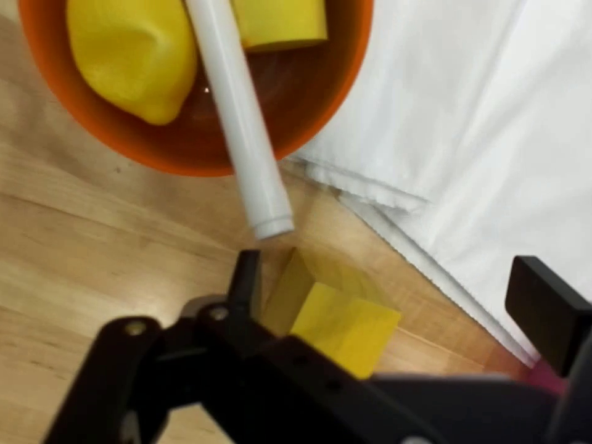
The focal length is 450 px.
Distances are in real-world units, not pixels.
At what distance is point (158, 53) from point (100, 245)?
11.5 cm

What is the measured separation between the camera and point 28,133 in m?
0.217

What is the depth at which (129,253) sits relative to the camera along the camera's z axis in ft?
0.791

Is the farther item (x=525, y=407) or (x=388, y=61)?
(x=388, y=61)

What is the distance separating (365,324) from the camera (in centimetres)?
22.4

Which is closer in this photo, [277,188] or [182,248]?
[277,188]

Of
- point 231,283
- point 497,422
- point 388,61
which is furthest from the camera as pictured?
point 388,61

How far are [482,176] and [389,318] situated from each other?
4.19 inches

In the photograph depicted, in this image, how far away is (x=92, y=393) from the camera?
0.086m

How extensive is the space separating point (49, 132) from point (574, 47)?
28.4cm

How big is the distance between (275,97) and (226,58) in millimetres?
67

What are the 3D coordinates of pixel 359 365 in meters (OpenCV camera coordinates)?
(0.032, 0.073, 0.230)

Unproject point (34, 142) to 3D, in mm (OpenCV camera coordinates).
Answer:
(-125, -38, 219)

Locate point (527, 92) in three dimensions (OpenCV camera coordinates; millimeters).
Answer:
(133, -74, 257)

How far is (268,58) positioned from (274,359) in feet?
0.543

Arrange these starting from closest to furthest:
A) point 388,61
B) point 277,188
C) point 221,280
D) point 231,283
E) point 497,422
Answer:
point 497,422
point 231,283
point 277,188
point 388,61
point 221,280

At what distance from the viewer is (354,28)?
0.576ft

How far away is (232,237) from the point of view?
0.249 meters

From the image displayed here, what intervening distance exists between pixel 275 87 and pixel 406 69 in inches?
2.81

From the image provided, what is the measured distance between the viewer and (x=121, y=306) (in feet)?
0.816

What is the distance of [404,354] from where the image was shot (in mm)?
292

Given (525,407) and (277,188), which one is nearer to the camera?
(525,407)

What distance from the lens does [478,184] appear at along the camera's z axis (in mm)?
267
